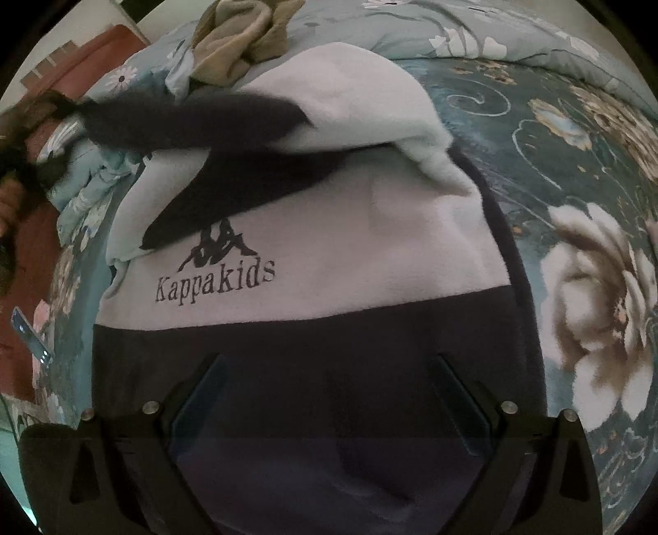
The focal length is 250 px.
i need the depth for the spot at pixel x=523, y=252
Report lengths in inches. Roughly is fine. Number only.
5
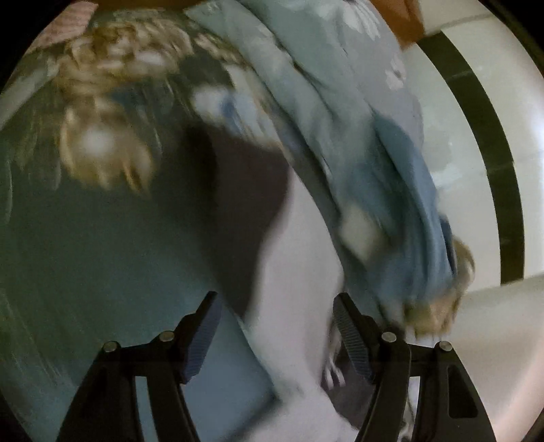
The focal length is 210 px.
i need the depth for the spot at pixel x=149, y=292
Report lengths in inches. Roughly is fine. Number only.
5
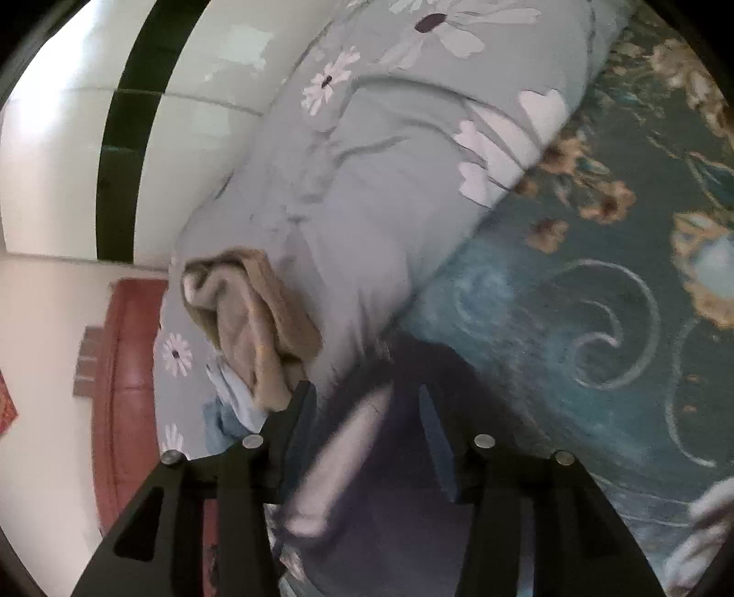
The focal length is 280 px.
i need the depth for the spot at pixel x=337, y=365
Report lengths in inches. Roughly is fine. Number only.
12
